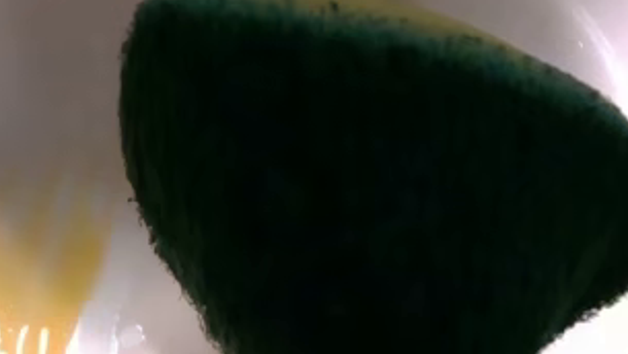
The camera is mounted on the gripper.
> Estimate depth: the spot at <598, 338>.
6.1in
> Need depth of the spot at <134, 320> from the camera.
4.9in
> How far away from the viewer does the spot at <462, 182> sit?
2.1in
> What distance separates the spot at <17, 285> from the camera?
4.6in
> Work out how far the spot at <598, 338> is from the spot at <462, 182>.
4.8in
